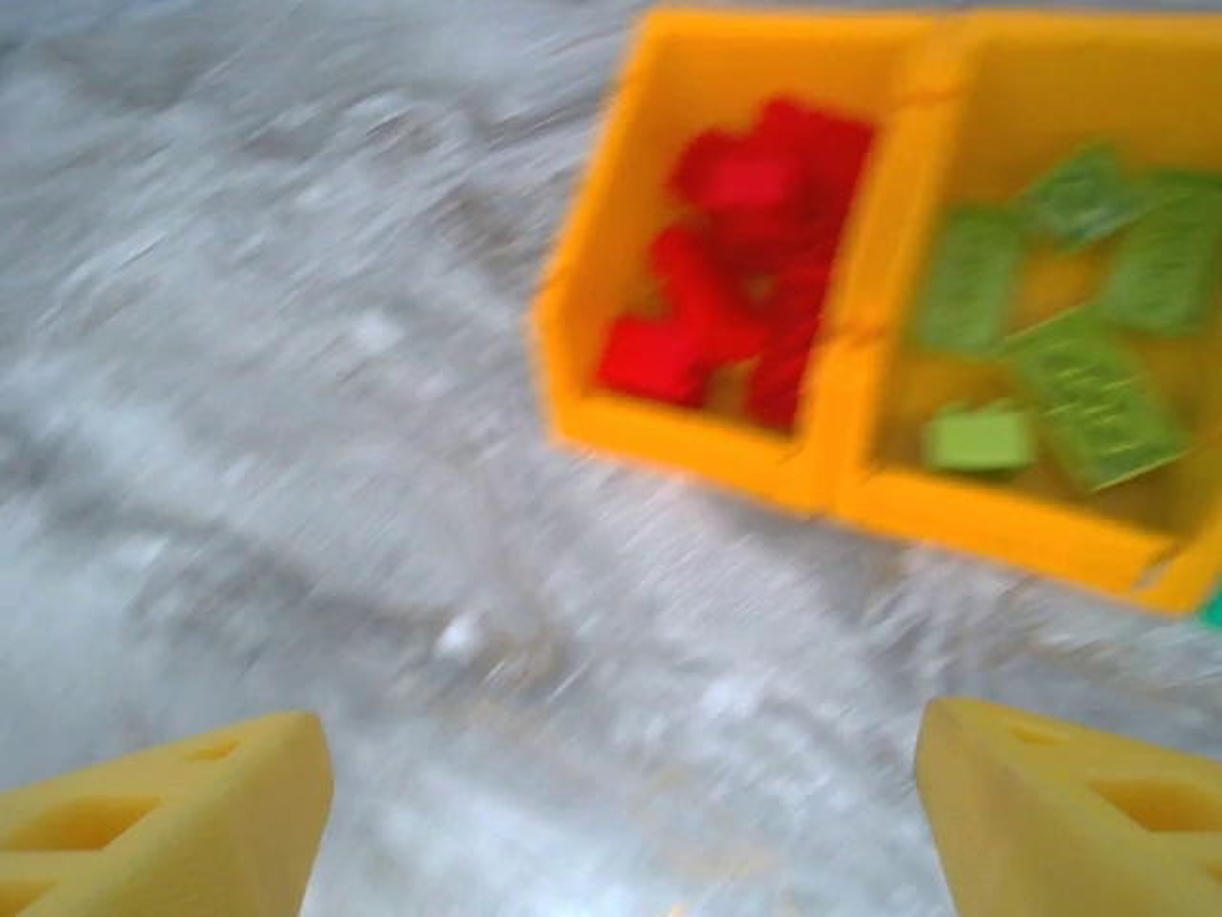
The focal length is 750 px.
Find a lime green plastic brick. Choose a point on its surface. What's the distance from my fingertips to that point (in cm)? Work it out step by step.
Where the fingertips would meet: at (622, 741), depth ≈ 9.3 cm
Lime green plastic brick: at (1114, 430), depth ≈ 26.2 cm
Ahead = object depth − fingertip depth = 26.2 − 9.3 = 16.9 cm
Right of the fingertips ≈ 17.7 cm
Down from the fingertips ≈ -4.6 cm
Distance = √(ahead² + right² + down²) = √(16.9² + 17.7² + (-4.6)²) = 24.9 cm
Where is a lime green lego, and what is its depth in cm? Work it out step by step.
Location: (1083, 199)
Opposite edges: (1059, 166), (1103, 237)
Size in the image = √((1103 − 1059)² + (237 − 166)²) = 84 px
Real size ≈ 3.2 cm
Depth = focal length × real size ÷ size in the image = 750 × 3.2 ÷ 84 = 28.6 cm
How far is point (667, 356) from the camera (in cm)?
31.6
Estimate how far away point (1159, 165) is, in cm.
28.0
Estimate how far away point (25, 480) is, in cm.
49.5
